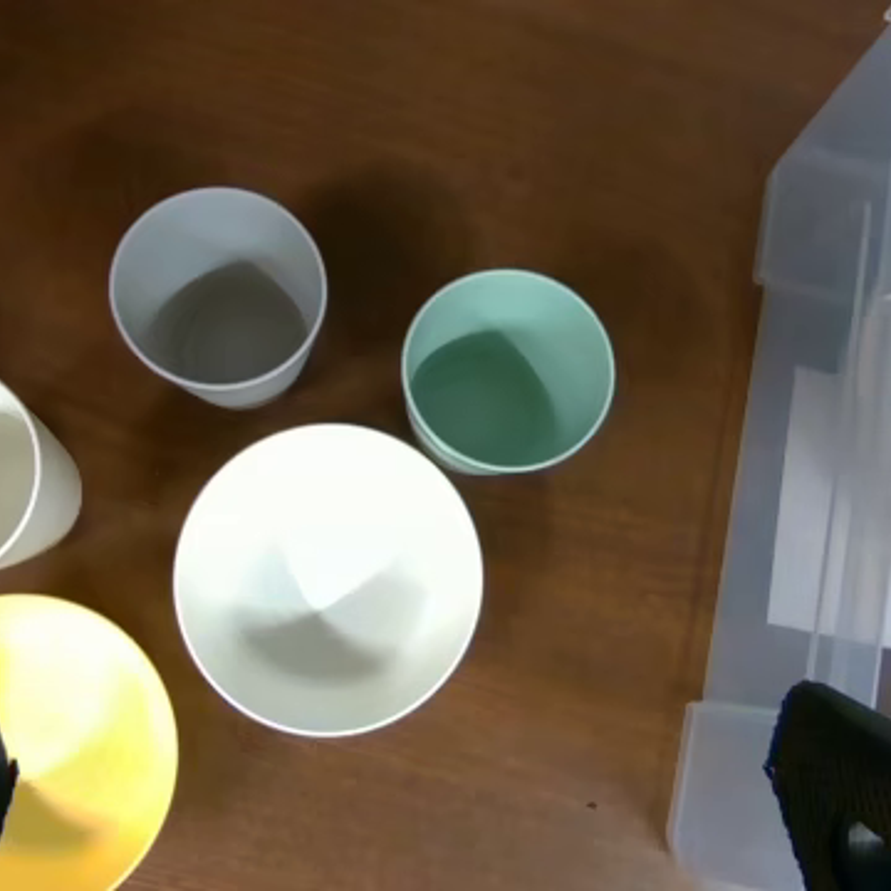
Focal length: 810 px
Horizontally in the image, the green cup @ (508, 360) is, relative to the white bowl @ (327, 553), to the right.
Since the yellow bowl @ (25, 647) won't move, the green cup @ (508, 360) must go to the left in the image to meet it.
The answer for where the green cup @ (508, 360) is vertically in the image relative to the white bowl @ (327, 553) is up.
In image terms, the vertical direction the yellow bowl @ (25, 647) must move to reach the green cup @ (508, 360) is up.
